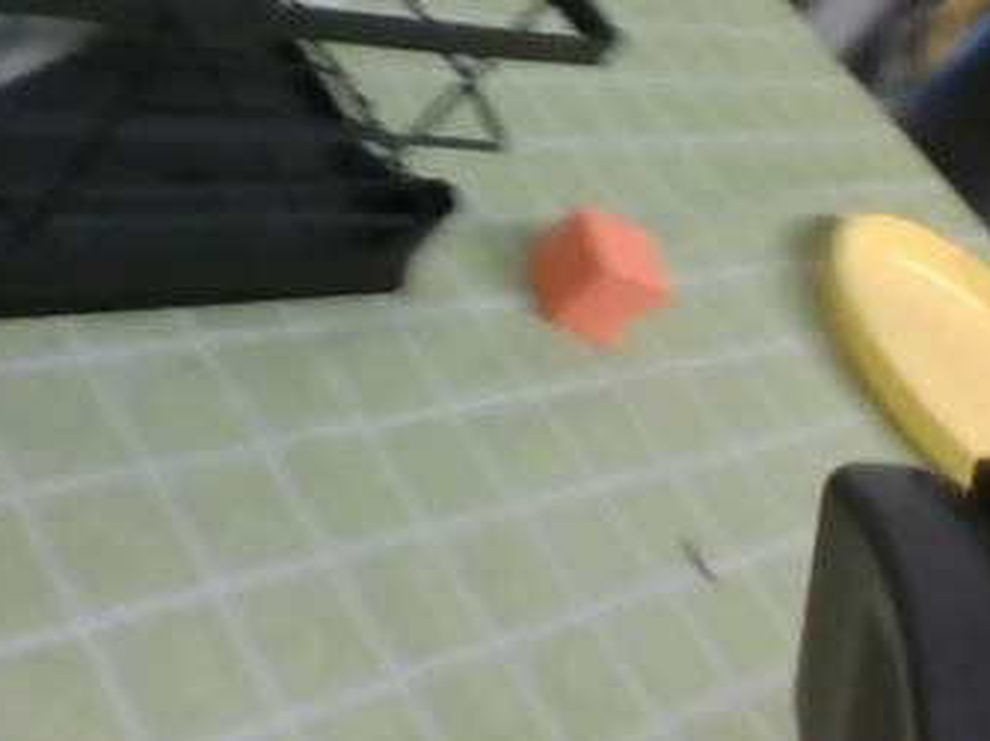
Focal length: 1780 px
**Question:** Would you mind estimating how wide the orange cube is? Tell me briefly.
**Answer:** The width of the orange cube is 5.6 cm.

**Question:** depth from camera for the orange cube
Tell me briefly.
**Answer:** The z-distance from the camera to the orange cube is 70.4 cm.

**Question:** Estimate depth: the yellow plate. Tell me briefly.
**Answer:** The yellow plate is at a depth of 91.0 cm.

